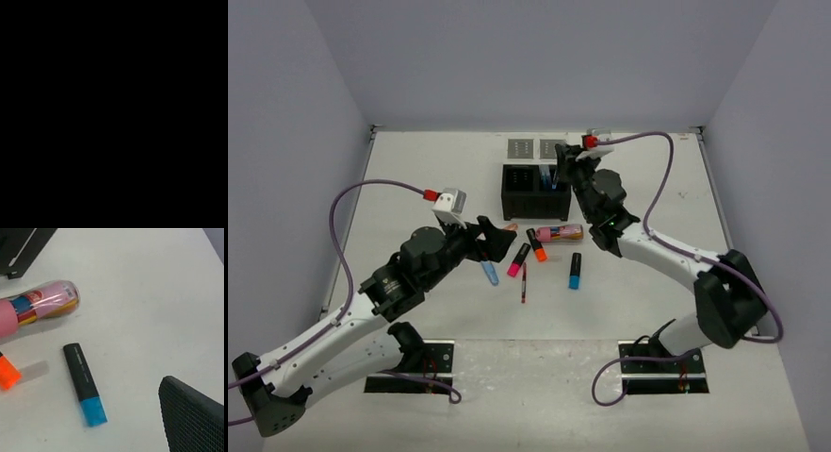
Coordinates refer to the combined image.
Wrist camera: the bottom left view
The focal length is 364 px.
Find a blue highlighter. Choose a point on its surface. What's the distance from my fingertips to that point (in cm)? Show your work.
Where the fingertips would meet: pixel (46, 404), depth ≈ 14.8 cm
Blue highlighter: pixel (85, 388), depth ≈ 43.8 cm
Forward = object depth − fingertip depth = 43.8 − 14.8 = 29.0 cm
Right of the fingertips ≈ 3.2 cm
Down from the fingertips ≈ 2.9 cm
Straight-line distance = √(forward² + right² + down²) = √(29.0² + 3.2² + 2.9²) = 29.3 cm
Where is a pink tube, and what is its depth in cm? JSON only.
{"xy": [28, 307], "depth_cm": 41.1}
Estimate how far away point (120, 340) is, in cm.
51.4
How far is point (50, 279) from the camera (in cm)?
49.5
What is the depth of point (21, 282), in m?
0.471
